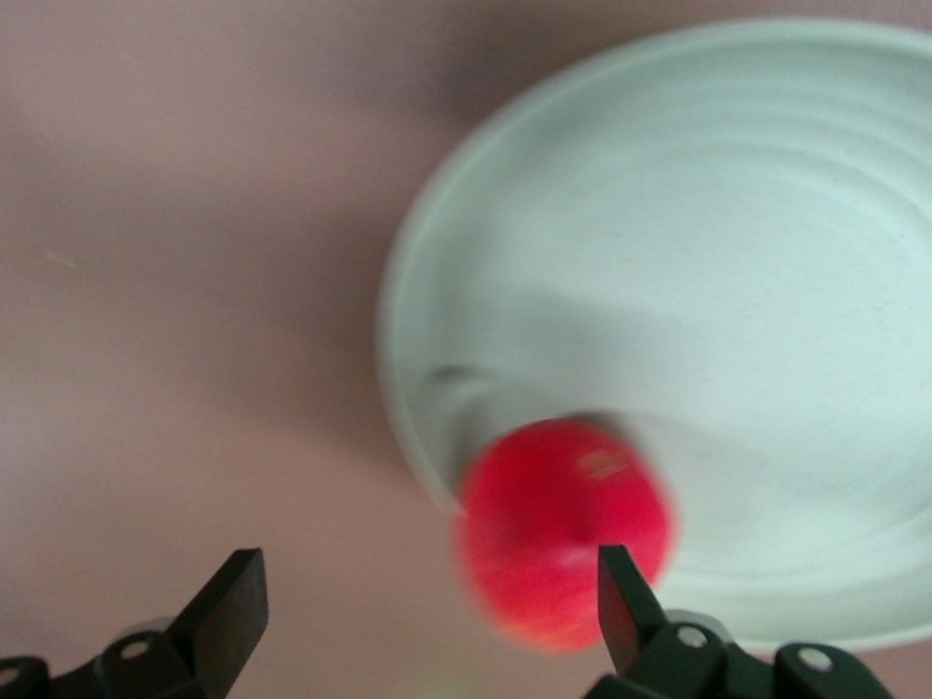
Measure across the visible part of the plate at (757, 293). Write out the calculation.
Physical span ≈ 16.8 cm
Edge pixels: (655, 40), (655, 583)
Span in pixels = 583 − 40 = 543 px
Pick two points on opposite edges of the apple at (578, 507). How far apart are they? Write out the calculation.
Physical span ≈ 7.6 cm
Edge pixels: (483, 603), (634, 453)
Span in pixels = √((634 − 483)² + (603 − 453)²) = 213 px
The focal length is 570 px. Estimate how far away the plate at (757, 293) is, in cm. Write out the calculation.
Depth = focal length × physical span / span in pixels = 570 × 16.8 / 543 = 17.6 cm
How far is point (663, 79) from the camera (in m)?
0.156
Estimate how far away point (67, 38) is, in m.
0.232
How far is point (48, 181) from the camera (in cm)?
27.6
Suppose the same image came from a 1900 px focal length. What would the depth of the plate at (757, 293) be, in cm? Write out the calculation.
Depth = focal length × physical span / span in pixels = 1900 × 16.8 / 543 = 58.8 cm
